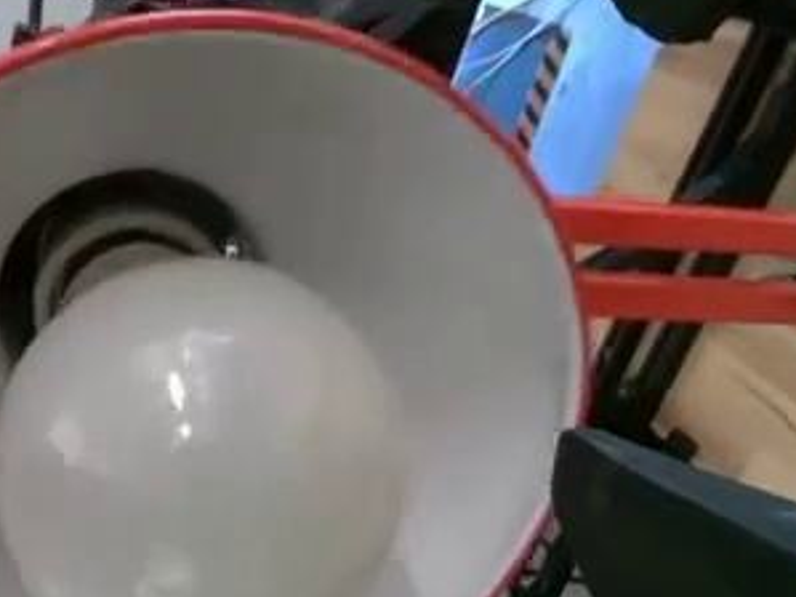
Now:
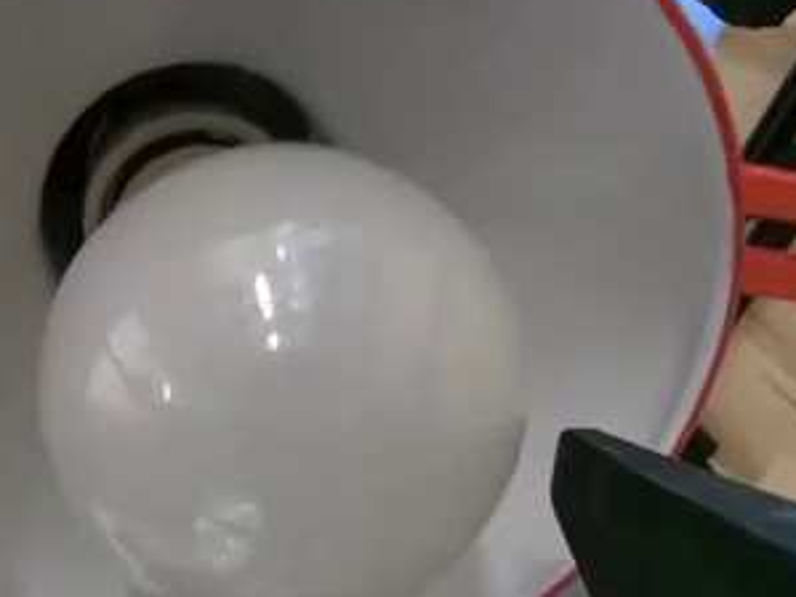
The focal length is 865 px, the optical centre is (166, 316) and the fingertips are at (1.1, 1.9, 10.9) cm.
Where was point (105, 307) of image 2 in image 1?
[47, 403]
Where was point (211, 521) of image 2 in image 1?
[149, 587]
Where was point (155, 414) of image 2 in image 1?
[93, 496]
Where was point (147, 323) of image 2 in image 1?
[82, 418]
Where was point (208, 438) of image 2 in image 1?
[140, 515]
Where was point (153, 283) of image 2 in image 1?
[86, 382]
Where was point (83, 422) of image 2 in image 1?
[33, 501]
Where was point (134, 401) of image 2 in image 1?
[74, 484]
